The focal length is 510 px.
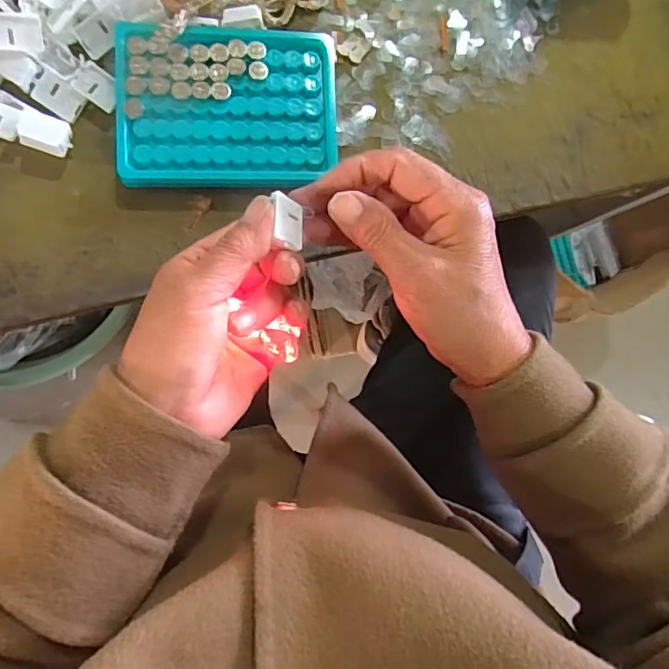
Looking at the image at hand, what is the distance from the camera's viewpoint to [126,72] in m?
0.300

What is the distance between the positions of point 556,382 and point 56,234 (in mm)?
294

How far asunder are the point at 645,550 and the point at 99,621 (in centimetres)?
26.8

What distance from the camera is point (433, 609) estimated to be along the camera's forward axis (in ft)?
0.645

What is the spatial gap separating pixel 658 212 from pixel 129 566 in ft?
3.190

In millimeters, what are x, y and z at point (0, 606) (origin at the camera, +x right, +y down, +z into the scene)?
(-138, 113, 210)

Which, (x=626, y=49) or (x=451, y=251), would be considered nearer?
(x=451, y=251)

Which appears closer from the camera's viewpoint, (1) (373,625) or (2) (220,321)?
(1) (373,625)

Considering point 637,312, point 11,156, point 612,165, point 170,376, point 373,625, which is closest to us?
point 373,625

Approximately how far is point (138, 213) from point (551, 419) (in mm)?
265

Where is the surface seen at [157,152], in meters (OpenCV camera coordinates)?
(-0.105, -0.108, 0.303)

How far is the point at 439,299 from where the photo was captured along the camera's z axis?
0.785 ft

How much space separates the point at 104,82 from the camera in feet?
1.009

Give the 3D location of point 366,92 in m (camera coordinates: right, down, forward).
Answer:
(0.021, -0.160, 0.337)

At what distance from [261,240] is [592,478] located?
20.3 centimetres

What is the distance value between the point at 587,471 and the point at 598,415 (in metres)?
0.029

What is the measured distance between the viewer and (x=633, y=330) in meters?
1.169

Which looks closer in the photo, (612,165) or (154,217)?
(154,217)

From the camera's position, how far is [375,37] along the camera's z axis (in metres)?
0.339

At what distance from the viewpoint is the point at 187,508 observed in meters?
0.252

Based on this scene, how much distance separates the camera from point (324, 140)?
1.042 feet

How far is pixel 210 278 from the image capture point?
231 millimetres

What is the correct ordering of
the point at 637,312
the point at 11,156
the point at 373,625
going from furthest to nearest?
the point at 637,312
the point at 11,156
the point at 373,625
